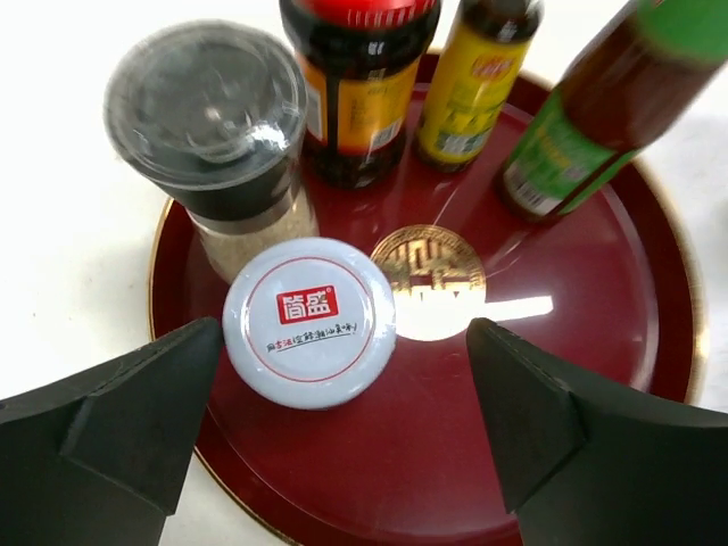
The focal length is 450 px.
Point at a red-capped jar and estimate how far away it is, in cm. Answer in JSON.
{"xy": [360, 48], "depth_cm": 16.5}
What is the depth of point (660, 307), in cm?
26.0
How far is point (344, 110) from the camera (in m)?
0.20
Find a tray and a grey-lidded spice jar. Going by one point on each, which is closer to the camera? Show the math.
Tray: at (390, 466), depth ≈ 23.1 cm
Grey-lidded spice jar: at (206, 99), depth ≈ 13.5 cm
Comparison: 13.5 < 23.1
Closer to the camera: grey-lidded spice jar
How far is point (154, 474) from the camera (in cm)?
10.3
